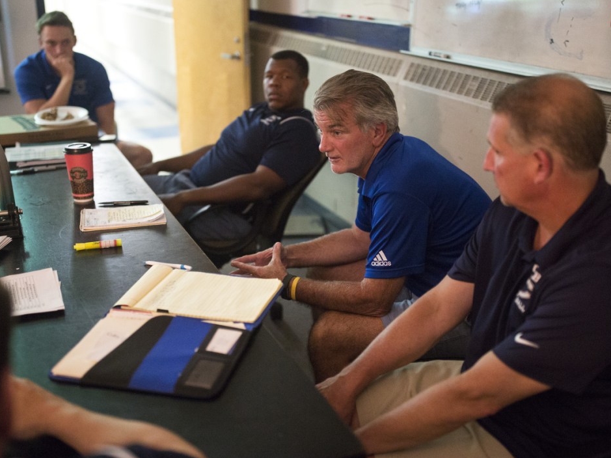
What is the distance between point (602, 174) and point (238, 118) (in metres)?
2.29

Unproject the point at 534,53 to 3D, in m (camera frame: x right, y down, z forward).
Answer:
(0.85, -0.65, 2.27)

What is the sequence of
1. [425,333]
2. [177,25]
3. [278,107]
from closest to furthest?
[425,333], [278,107], [177,25]

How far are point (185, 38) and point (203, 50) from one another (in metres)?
0.19

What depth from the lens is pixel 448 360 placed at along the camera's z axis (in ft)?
5.78

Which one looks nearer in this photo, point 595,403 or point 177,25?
point 595,403

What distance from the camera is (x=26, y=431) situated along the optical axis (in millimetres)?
982

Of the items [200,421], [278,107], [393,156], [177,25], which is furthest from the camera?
[177,25]

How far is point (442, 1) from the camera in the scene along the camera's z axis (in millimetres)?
2730

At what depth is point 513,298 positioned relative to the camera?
1.29m

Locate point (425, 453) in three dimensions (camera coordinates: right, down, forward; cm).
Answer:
(26, 48, 131)

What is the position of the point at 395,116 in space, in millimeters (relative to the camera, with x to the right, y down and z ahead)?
(284, -355, 1938)

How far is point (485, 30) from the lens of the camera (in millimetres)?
2492

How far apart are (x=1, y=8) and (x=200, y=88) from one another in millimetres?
1626

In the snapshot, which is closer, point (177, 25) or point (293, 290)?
point (293, 290)

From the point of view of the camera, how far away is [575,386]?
1073mm

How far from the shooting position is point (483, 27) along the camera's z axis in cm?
250

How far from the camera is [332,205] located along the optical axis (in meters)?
4.14

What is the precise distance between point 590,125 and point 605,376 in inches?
18.9

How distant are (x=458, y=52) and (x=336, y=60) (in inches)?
43.9

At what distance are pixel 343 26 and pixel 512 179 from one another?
270 cm

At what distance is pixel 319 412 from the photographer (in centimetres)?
105
